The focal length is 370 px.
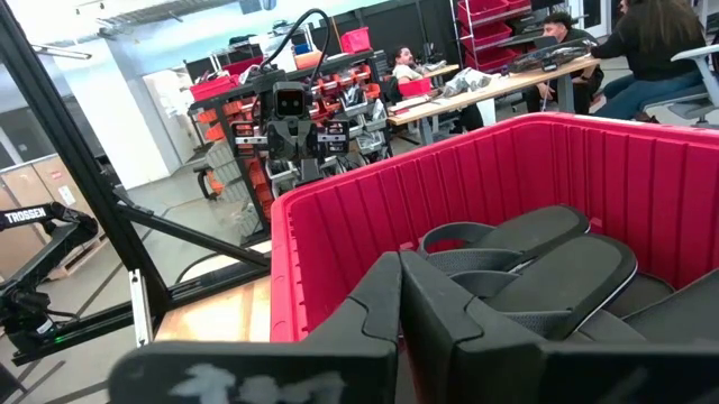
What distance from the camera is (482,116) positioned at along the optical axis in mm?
3641

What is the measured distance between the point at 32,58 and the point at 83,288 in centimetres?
312.4

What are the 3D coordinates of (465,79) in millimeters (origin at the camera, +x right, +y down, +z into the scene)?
(722, -860, 2487)

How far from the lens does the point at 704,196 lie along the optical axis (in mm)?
342

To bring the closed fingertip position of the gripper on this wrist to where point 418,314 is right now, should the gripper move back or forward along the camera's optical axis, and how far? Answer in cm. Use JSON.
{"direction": "back", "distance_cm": 3.0}

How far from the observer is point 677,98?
173.7 cm

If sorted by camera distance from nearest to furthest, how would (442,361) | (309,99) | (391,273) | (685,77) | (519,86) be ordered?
(442,361)
(391,273)
(309,99)
(685,77)
(519,86)

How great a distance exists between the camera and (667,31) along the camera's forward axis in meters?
1.72

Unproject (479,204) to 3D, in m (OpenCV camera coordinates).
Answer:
(0.175, 0.002, 0.536)

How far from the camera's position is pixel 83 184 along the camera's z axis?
23.96 inches

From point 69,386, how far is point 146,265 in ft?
6.49

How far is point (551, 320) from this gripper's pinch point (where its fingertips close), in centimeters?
23.9

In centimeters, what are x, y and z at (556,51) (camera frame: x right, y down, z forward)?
(129.6, -101.2, 237.3)

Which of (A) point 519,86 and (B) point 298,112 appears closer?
(B) point 298,112

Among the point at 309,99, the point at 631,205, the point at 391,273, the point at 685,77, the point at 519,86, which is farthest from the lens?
the point at 519,86

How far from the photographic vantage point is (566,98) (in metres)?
2.65

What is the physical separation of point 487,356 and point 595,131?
0.48 m

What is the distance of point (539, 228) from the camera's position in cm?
42.6

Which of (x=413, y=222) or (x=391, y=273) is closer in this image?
(x=391, y=273)

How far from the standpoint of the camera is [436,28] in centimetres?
448.6

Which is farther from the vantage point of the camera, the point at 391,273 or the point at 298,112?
the point at 298,112

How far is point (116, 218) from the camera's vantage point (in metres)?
0.64

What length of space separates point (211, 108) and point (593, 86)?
2.69m

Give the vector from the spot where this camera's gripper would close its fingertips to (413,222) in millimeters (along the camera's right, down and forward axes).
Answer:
(67, 9, 421)

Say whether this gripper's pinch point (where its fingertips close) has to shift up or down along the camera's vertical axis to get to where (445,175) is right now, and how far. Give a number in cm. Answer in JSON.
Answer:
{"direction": "up", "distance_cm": 5.8}

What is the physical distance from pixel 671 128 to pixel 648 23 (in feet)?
6.49

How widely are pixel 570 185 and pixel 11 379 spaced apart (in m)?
2.96
